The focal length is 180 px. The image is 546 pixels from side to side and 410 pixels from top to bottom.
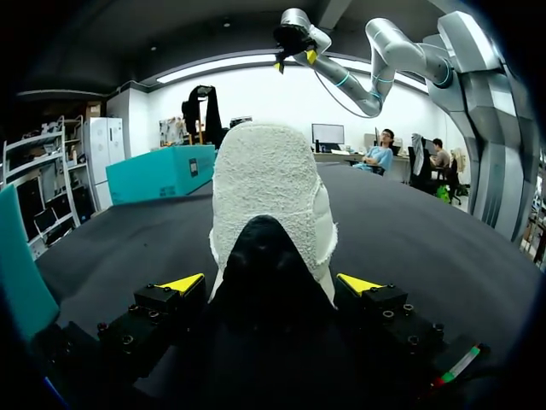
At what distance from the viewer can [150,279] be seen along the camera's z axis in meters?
0.139

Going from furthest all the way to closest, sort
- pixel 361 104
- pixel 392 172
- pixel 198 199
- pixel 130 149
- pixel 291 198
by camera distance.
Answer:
1. pixel 392 172
2. pixel 130 149
3. pixel 361 104
4. pixel 198 199
5. pixel 291 198

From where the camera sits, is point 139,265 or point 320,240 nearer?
point 320,240

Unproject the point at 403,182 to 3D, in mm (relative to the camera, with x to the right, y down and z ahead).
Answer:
(3014, -625, 3300)

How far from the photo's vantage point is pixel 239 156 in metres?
0.086

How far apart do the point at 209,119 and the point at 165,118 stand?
1.608 meters

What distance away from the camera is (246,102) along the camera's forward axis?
2.808m

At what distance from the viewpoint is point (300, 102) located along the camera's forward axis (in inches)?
110.85

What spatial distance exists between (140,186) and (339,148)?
10.162ft

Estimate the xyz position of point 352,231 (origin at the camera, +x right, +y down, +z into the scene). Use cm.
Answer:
(10.4, 2.8, 21.3)

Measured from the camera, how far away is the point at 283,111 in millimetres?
2872

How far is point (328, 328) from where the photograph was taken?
8.6 centimetres

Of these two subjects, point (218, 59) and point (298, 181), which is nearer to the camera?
point (298, 181)

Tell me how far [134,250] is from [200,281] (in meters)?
0.172

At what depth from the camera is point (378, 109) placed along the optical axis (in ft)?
2.052

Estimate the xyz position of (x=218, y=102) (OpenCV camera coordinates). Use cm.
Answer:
(-96.6, -196.9, 278.2)

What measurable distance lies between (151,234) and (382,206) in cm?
40.3

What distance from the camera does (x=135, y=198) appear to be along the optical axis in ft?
1.409

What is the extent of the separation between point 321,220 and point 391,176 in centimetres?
416.9

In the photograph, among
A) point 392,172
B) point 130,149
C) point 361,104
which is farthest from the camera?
point 392,172

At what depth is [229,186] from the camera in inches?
3.51

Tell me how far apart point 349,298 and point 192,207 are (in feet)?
1.118
